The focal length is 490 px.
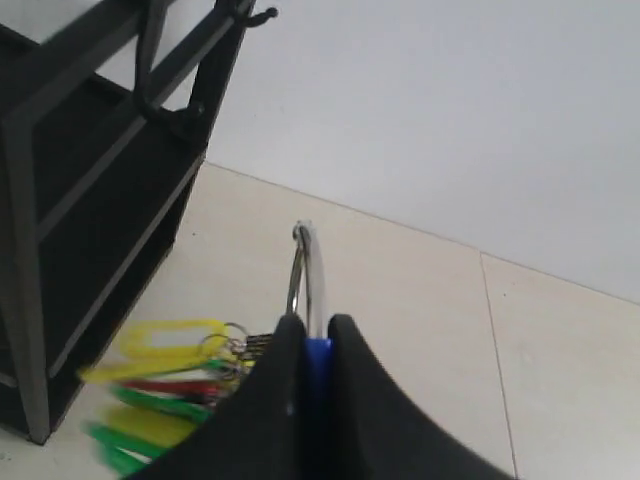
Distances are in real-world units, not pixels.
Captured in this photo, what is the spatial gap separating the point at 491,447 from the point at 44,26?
64.4 centimetres

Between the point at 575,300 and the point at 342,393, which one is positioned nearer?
the point at 342,393

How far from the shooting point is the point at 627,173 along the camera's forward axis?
578 millimetres

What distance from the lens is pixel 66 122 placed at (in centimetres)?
37.4

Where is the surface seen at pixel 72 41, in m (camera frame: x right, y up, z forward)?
(-0.070, 0.051, 0.142)

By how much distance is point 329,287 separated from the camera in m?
0.593

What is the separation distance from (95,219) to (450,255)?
1.657 ft

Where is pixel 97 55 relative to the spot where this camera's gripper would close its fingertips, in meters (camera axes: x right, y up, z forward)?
(-0.066, 0.081, 0.029)

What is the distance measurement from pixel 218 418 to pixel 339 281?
1.751 ft

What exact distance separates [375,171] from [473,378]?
277 mm

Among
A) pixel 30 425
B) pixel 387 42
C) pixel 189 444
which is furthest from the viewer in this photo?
pixel 387 42

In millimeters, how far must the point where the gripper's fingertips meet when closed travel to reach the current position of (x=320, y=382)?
21

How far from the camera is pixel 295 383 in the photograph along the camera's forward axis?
0.085 m

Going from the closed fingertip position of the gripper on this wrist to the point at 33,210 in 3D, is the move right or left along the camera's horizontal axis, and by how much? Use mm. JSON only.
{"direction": "left", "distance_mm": 93}

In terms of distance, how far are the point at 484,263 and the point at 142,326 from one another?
1.574 ft

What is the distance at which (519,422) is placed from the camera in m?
0.587

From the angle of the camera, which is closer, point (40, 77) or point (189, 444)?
point (189, 444)

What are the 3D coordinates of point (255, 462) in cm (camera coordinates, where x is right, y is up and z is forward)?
(-0.8, -3.0, 6.2)

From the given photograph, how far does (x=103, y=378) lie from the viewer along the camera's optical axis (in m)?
0.443

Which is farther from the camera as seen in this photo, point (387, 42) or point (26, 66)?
point (387, 42)

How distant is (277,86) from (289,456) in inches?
19.36

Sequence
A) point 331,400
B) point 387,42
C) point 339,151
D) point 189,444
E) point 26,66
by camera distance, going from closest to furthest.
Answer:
point 189,444, point 331,400, point 26,66, point 387,42, point 339,151

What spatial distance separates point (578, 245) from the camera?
0.695 meters

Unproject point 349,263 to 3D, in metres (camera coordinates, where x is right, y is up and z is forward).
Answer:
(0.039, -0.056, 0.626)

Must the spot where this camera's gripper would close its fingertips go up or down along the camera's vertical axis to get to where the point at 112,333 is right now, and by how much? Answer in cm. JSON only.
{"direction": "down", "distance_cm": 7.2}

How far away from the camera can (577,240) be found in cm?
68.7

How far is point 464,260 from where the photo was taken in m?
0.710
